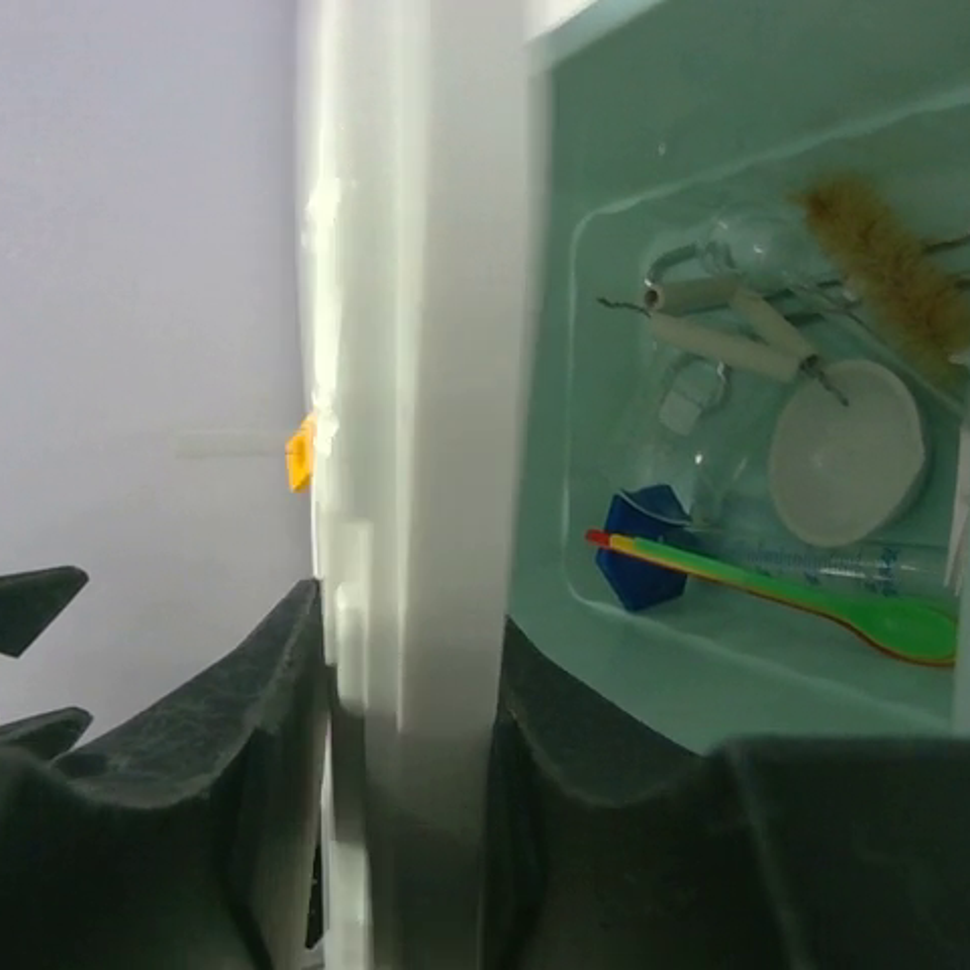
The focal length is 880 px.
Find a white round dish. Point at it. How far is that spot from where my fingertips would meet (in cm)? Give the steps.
Where the fingertips would meet: pixel (389, 591), depth ≈ 14.9 cm
White round dish: pixel (845, 463), depth ≈ 32.6 cm
Ahead = object depth - fingertip depth = 32.6 - 14.9 = 17.7 cm
Right of the fingertips ≈ 16.7 cm
Down from the fingertips ≈ -2.6 cm
Straight-line distance = √(ahead² + right² + down²) = √(17.7² + 16.7² + (-2.6)²) = 24.5 cm
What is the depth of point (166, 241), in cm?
82.0
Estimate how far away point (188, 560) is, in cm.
84.8
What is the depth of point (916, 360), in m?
0.297
